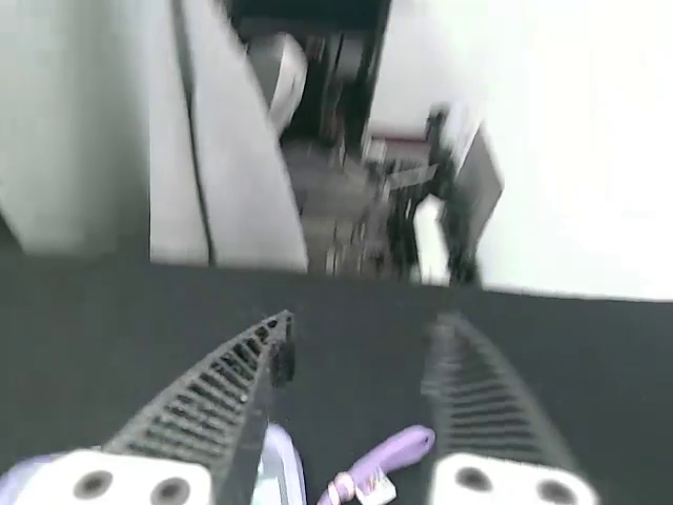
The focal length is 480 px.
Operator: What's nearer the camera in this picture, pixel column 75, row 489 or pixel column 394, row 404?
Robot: Pixel column 75, row 489
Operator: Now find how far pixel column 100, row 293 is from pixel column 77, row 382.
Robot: About 101 millimeters
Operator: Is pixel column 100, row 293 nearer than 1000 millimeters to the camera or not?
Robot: Yes
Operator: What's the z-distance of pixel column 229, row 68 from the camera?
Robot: About 484 millimeters
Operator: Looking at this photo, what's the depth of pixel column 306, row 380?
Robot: About 433 millimeters
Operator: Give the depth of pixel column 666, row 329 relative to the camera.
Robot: About 483 millimeters
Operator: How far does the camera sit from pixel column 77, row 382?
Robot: About 425 millimeters
